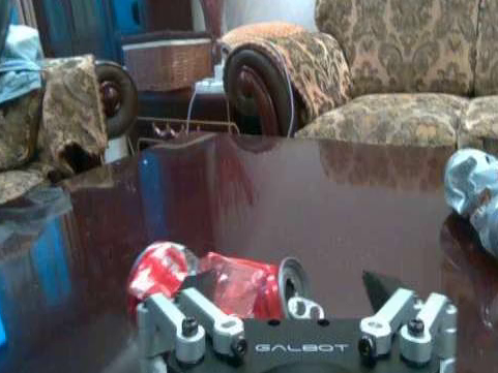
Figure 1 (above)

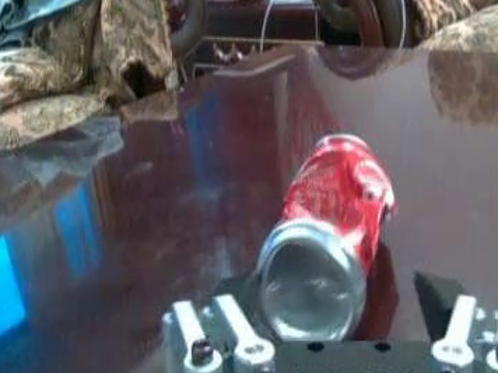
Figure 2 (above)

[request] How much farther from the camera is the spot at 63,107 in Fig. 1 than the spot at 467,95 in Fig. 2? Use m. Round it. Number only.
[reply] 0.53
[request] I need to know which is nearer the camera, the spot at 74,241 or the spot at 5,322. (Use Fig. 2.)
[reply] spot at 5,322
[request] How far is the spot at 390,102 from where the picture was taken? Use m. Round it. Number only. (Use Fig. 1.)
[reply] 1.26
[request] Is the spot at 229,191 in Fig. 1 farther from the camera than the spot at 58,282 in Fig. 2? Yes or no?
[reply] Yes
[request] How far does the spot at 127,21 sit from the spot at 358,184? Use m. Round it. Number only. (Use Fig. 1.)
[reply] 2.37
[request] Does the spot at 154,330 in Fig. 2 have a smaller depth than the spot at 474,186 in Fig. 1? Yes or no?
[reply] Yes
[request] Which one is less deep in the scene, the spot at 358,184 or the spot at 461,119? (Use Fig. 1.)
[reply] spot at 358,184
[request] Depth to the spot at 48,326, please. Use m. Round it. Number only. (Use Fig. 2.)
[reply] 0.30
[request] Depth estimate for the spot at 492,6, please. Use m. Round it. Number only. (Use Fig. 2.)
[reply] 1.42
